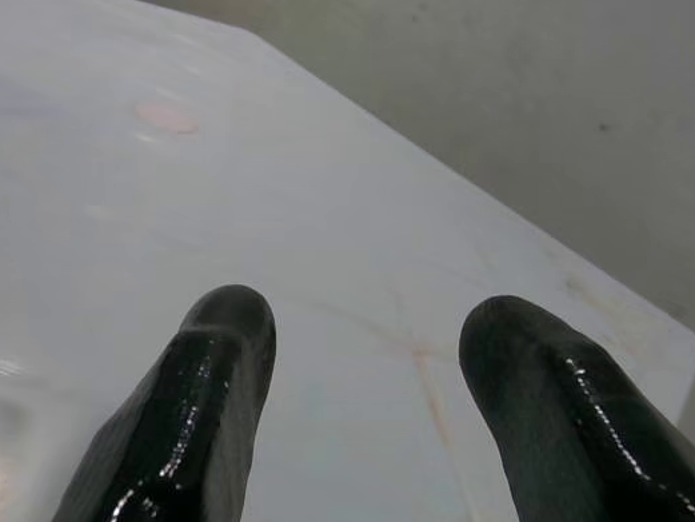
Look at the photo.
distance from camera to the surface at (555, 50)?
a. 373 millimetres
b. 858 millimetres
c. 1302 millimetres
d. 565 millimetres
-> b
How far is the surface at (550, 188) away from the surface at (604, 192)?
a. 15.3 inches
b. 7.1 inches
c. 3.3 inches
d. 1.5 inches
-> c
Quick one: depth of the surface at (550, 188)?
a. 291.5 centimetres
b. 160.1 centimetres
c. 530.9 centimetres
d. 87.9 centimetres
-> d
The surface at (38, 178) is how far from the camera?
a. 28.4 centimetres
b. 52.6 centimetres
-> a
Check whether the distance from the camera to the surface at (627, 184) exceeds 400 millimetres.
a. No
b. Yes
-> b
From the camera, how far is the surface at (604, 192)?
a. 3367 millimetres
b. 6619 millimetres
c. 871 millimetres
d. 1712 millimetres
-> c
